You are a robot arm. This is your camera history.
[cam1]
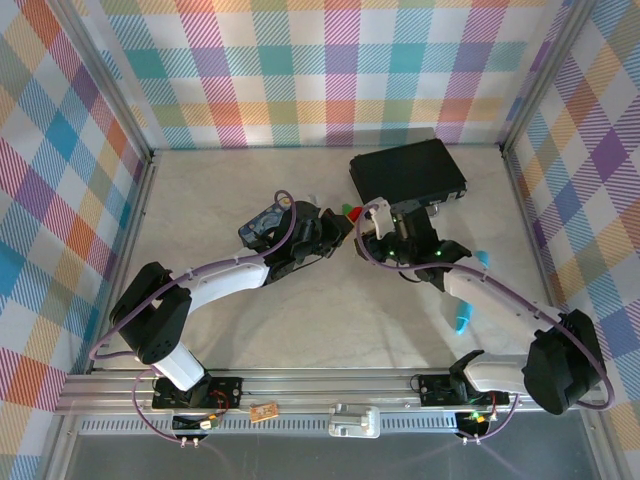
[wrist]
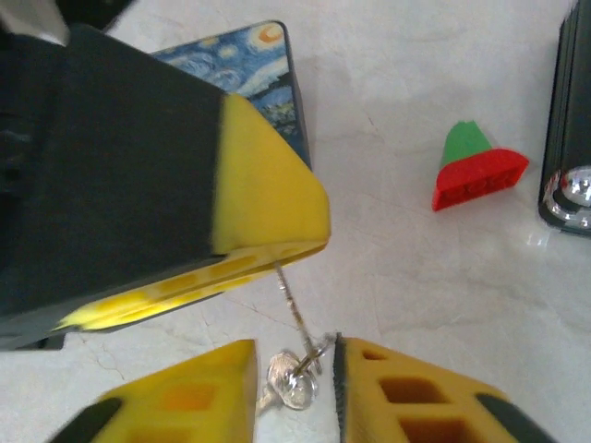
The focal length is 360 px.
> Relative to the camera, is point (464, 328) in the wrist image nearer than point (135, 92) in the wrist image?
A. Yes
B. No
B.
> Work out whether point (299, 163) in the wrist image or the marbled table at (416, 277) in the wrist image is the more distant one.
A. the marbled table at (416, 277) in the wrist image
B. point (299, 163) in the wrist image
A.
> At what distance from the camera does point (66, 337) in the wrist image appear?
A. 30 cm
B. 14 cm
A.
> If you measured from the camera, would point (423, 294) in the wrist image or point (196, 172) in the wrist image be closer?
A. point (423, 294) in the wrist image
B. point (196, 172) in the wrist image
B.
